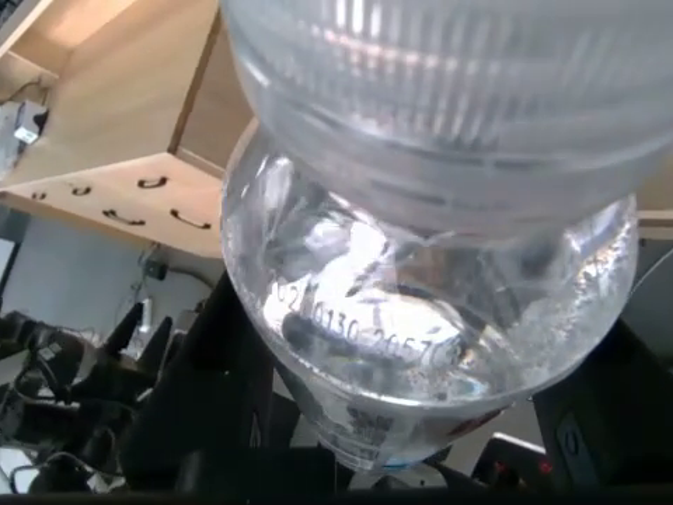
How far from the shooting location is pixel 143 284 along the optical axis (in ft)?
9.21

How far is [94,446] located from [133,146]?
22.81 inches

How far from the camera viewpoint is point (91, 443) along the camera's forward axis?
572mm

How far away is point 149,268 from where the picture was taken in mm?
2806

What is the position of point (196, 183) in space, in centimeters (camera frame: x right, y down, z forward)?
(-28.9, -14.4, 94.8)

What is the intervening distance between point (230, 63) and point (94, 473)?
0.71 m

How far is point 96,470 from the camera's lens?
1.831 feet

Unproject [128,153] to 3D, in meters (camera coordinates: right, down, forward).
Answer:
(-0.421, -0.200, 0.926)

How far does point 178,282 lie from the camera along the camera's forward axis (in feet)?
8.40

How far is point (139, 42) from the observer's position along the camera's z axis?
109.7 centimetres

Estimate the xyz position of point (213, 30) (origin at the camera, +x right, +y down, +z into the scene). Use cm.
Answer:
(-22.8, -41.4, 84.6)

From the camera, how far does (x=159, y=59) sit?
0.98 meters

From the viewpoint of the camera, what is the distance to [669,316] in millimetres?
1018

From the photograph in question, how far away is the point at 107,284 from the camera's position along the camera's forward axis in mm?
3066
